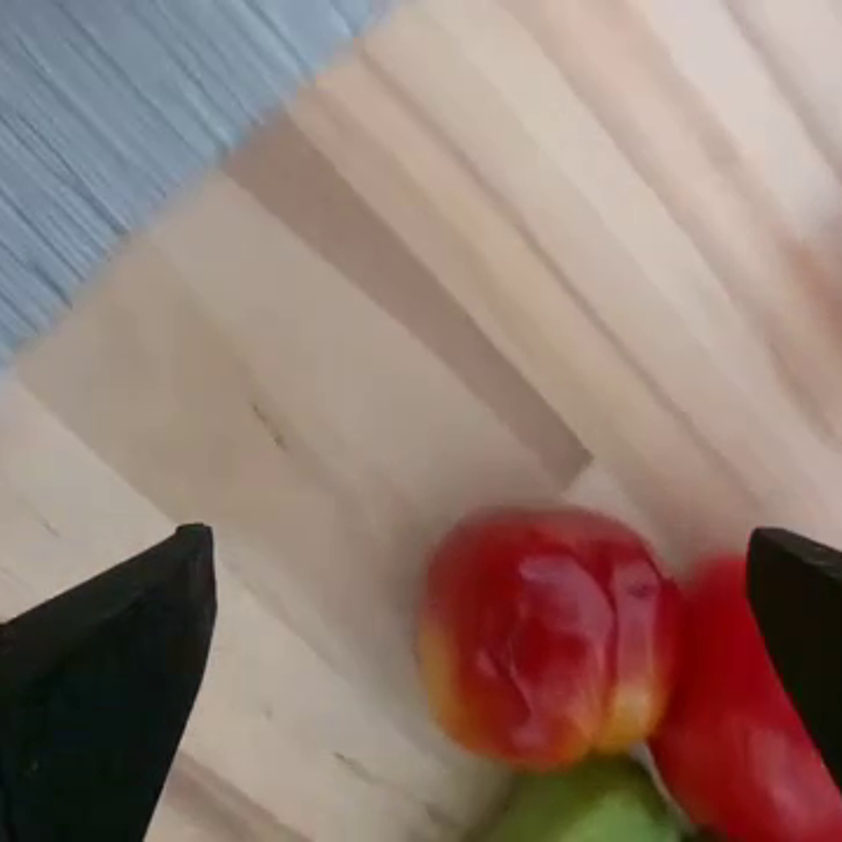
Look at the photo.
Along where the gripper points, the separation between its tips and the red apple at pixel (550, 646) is 3.7 cm.
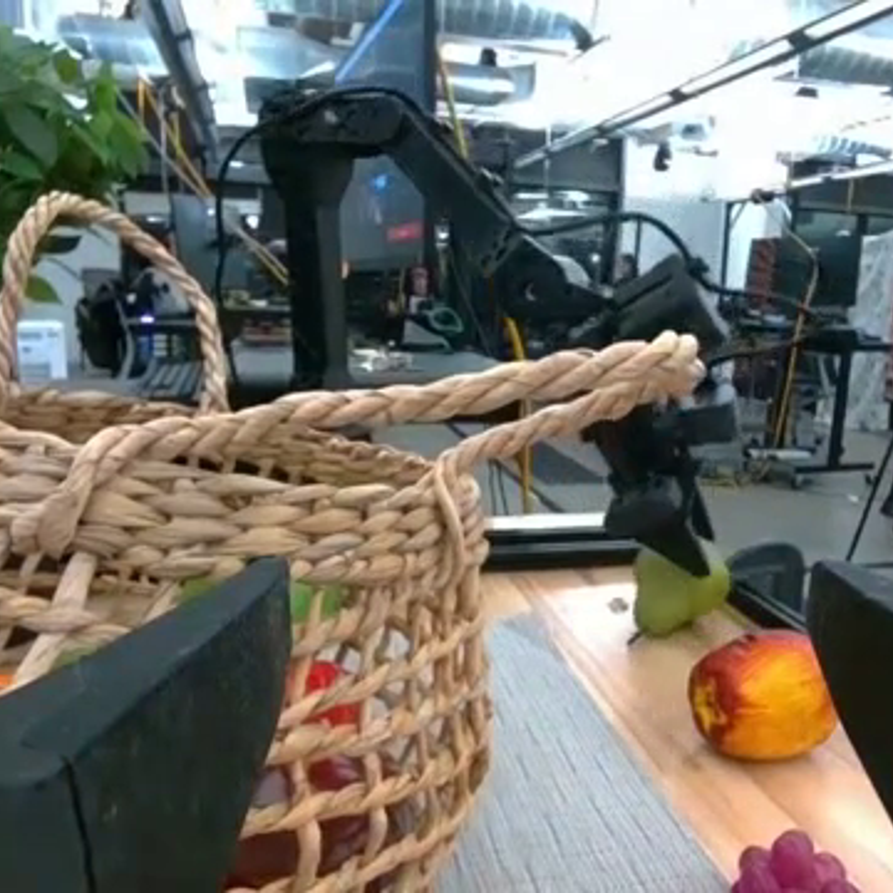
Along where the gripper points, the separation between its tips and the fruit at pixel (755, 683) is 29.1 cm.
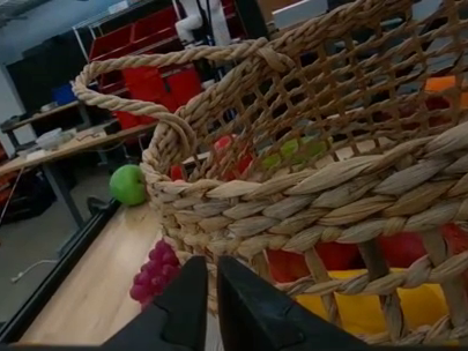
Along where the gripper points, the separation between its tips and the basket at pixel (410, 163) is 1.3 cm.
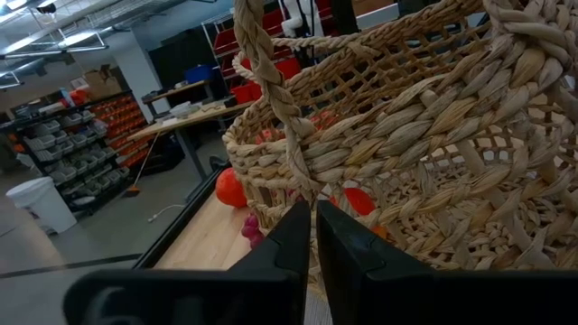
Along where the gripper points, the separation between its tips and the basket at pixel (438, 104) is 1.2 cm.
